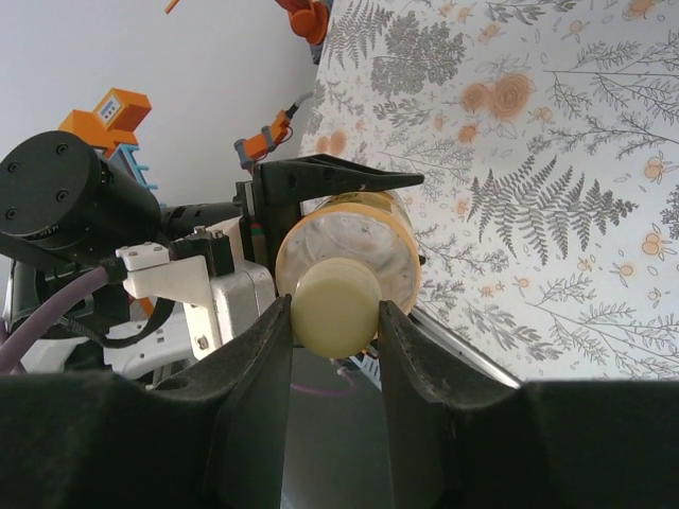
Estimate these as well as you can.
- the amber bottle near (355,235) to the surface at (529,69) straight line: 33.7 centimeters
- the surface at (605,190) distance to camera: 35.0 centimeters
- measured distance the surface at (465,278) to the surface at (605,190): 16.2 centimeters
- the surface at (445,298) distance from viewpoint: 48.1 centimeters
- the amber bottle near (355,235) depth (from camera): 17.2 centimeters
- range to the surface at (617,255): 34.3 centimeters
